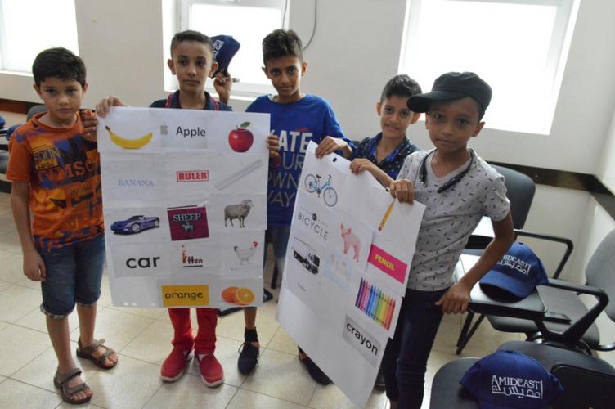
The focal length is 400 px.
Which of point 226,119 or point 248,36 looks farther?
point 248,36

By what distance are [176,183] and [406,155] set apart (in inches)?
34.5

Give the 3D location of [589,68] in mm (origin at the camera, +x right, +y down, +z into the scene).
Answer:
(1710, -826, 2443)

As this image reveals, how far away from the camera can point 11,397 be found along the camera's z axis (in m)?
1.69

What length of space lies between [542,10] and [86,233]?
2.98 metres

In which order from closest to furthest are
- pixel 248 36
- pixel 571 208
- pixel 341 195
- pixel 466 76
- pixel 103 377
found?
pixel 466 76, pixel 341 195, pixel 103 377, pixel 571 208, pixel 248 36

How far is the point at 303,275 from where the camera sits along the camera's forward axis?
5.24 ft

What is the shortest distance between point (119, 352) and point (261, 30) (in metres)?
2.52

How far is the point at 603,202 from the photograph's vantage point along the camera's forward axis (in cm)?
234

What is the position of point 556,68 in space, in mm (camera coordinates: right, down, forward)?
(1665, -910, 2691)

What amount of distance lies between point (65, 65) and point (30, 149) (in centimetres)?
32

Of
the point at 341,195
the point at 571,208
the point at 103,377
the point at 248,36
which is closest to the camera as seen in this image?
the point at 341,195

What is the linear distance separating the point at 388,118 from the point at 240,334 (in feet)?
4.69

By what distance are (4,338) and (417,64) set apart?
119 inches

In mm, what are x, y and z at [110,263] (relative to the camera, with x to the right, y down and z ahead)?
(-761, 230, 1559)

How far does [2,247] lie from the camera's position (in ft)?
9.82

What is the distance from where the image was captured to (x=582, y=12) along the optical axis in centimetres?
238

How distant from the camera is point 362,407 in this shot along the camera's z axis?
141 cm

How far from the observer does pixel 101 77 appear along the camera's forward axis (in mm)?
3379

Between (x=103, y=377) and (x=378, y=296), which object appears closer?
(x=378, y=296)

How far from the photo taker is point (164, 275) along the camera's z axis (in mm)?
1628

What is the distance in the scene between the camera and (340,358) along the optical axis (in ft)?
4.87

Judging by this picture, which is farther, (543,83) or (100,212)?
(543,83)
